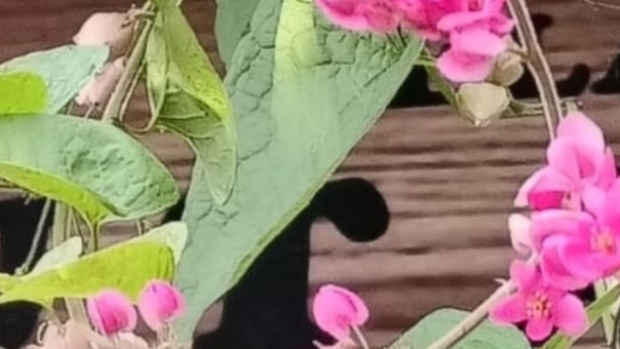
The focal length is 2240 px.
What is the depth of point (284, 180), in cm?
63.3
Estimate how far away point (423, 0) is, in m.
0.564
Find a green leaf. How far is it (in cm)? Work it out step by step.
Location: (285, 129)
Edges: (180, 337), (338, 28)
Span in pixels = √((338 − 180)² + (337 − 28)²) = 347 px
True span ≈ 9.9 cm
Distance from the camera = focal length × true span ÷ span in pixels = 2240 × 9.9 ÷ 347 = 63.9 cm
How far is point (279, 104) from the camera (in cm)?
64.8
